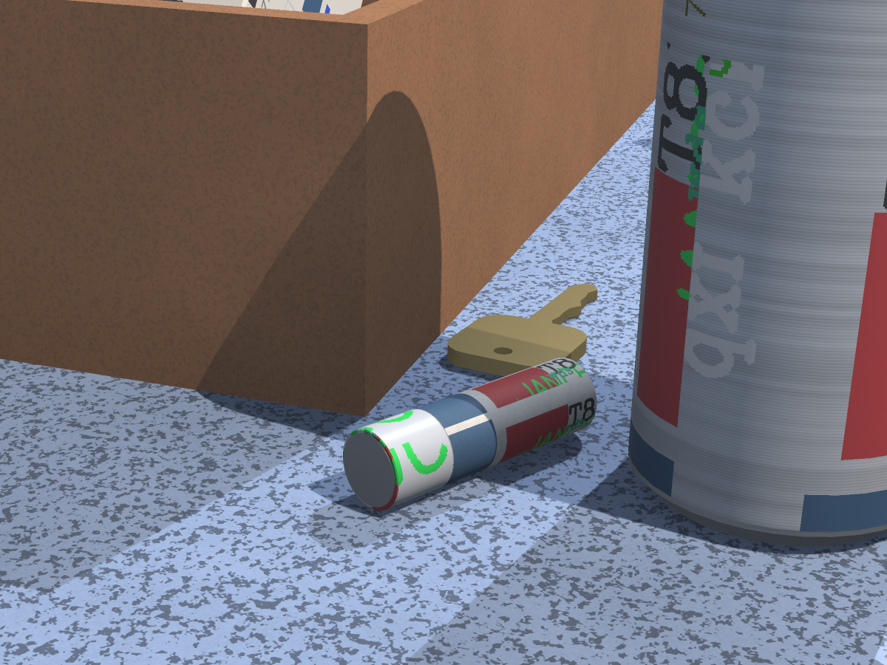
How much further from the camera does the point at (27, 212) appear to be than the battery at pixel (467, 432)?
Answer:
40 mm
So how far away from us is the key at pixel (523, 336) in this picture?
Answer:
316 mm
What's the z-distance of the point at (164, 370) from the camera?
Answer:
295 mm
Which is nearest the camera out of the point at (406, 406) and the point at (427, 420)?
Answer:
The point at (427, 420)
What's the depth to the point at (383, 305)?
Answer:
286 mm
Does the point at (731, 99) fall at a range of less than 400 mm from the camera? Return a boolean.
Answer:
True
depth from camera for the point at (514, 536)
Answer:
241 mm
